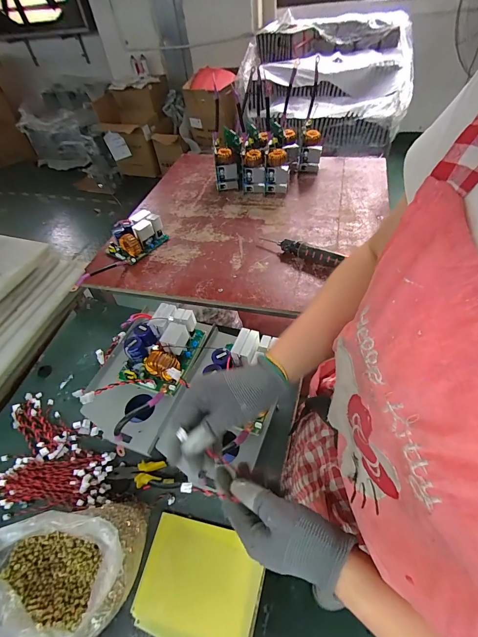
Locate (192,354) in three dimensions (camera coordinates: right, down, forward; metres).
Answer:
(-0.091, 0.071, 0.608)

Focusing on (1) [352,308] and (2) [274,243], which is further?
(2) [274,243]

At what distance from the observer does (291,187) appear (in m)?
1.06

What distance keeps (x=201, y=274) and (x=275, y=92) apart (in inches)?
74.79

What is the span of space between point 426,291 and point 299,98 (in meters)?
2.39

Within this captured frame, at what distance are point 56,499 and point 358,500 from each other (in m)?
0.51

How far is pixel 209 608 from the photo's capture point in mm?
437

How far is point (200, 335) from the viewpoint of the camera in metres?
0.64

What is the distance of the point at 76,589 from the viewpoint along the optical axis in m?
0.40

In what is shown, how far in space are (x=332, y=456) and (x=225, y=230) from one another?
0.70m

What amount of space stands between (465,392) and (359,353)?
0.08 m

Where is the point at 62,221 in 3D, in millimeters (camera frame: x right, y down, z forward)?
(-1404, -771, 2464)

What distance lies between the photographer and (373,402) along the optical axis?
0.719 feet

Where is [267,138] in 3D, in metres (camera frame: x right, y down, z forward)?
(0.094, -0.602, 1.038)

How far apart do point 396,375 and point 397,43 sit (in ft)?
9.32

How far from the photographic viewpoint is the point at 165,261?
847 mm

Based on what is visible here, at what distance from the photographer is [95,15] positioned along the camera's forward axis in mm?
1995

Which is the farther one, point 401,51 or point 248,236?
point 401,51

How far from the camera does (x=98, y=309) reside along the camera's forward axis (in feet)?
2.71

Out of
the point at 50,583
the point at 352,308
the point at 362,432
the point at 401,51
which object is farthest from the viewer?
the point at 401,51

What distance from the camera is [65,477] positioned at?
54.0cm

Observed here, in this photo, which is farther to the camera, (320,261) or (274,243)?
(274,243)

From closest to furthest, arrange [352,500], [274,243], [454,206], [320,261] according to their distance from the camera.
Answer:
1. [454,206]
2. [352,500]
3. [320,261]
4. [274,243]
